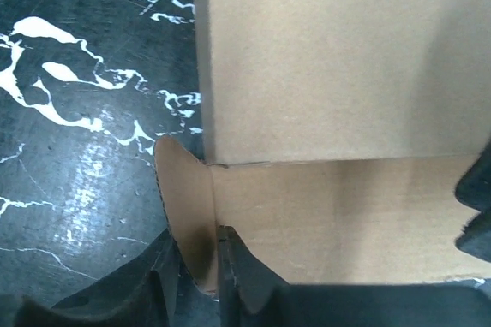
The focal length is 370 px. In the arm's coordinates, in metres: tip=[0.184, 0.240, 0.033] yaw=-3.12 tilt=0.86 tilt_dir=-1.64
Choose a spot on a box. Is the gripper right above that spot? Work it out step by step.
Box: at (366, 75)
Where the gripper would land: (197, 234)
Offset right in the image ≈ 0.075 m
Offset up in the image ≈ 0.068 m
Image right, in the arm's axes = (cos(yaw), sin(yaw)) = (cos(-3.12), sin(-3.12)) = (-1.000, -0.022)
Image up, in the arm's axes = (-sin(yaw), cos(yaw)) = (0.022, -1.000)
Move = offset right × image right + offset up × image up = 0.075 × (-1.000, -0.022) + 0.068 × (0.022, -1.000) = (-0.074, -0.070) m
Goal = tip + move = (0.184, 0.240) + (-0.074, -0.070) = (0.110, 0.170) m
Length of the move = √((-0.074)² + (-0.070)²) = 0.102 m
Lined up (within 0.02 m)? 0.102 ≥ 0.02, so no
